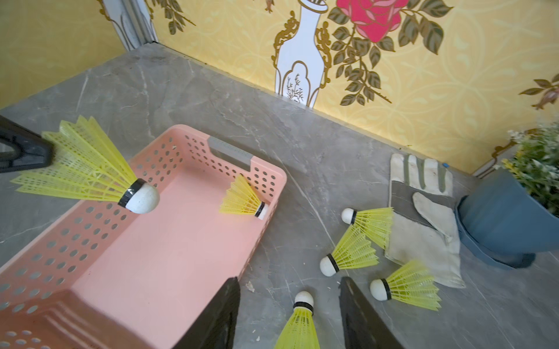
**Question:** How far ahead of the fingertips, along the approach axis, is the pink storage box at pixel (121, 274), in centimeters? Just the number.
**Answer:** 12.3

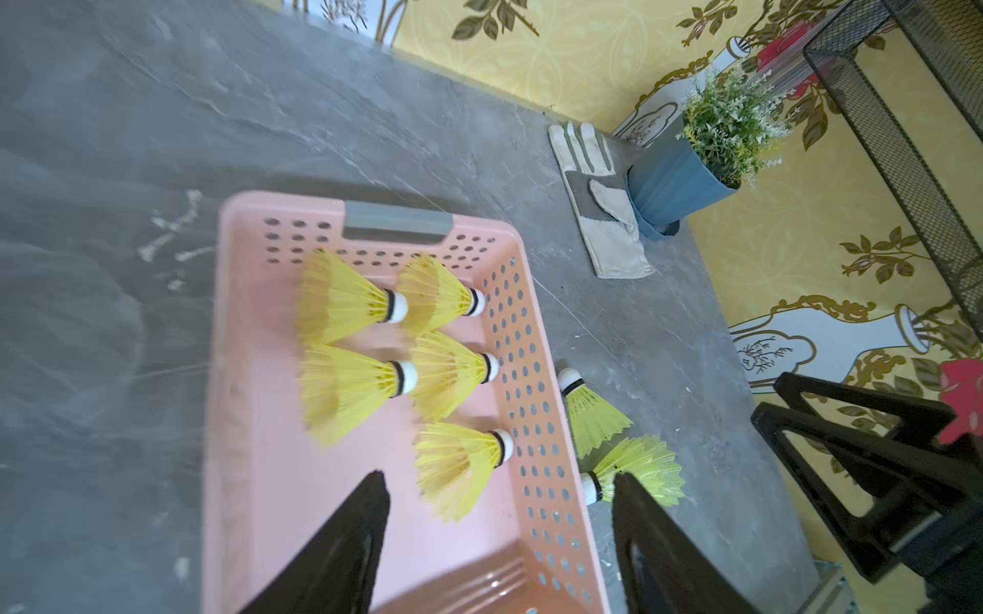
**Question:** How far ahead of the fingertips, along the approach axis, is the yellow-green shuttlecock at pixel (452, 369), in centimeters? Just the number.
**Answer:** 15.9

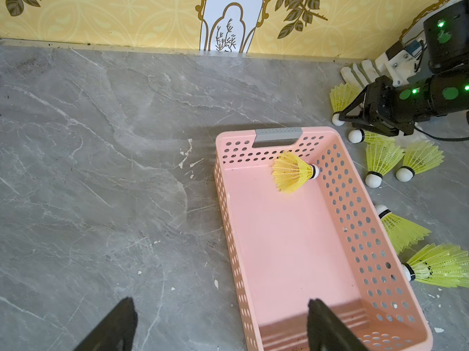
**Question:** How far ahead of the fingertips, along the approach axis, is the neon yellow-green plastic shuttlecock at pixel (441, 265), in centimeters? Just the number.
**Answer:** 19.5

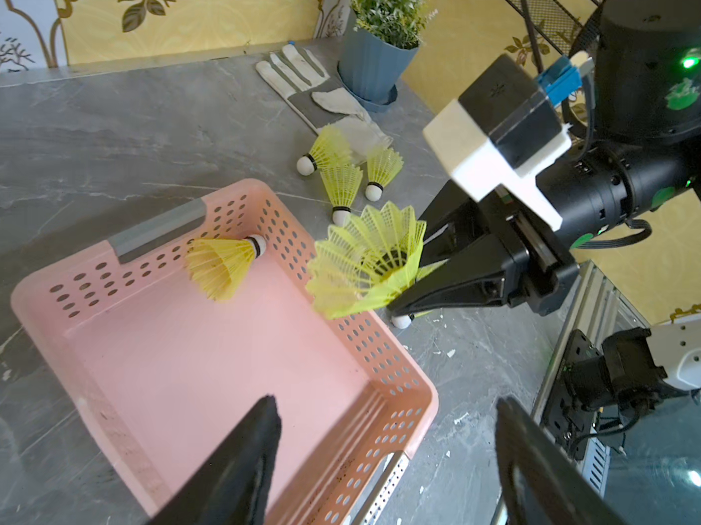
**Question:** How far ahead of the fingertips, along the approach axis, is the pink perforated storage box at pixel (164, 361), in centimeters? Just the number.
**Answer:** 16.2

